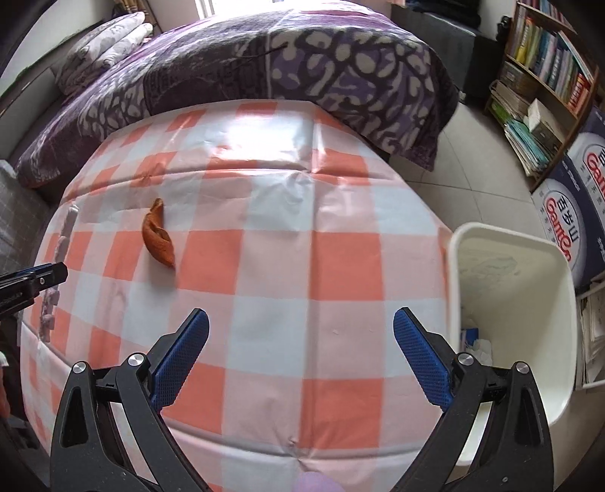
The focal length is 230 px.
In this image, the depth of the orange scrap at (x=159, y=242) is roughly 0.173 meters.
Measured from the camera, the purple patterned quilt at (x=303, y=57) sits behind the cloth at (x=340, y=246) by 0.094 meters.
Measured point to point, the orange scrap at (x=159, y=242) and the purple patterned quilt at (x=303, y=57) are 0.332 meters apart.
Between pixel (x=118, y=338) and pixel (x=285, y=445), the one closer to the camera is pixel (x=285, y=445).
The depth of pixel (x=405, y=188) is 0.213 meters.
The estimated depth of pixel (x=201, y=303) from the camera is 0.168 meters.
Along the camera's viewing axis, pixel (x=258, y=312) is 0.162 meters out.
The distance between the lens and pixel (x=397, y=222) is 0.189 meters.
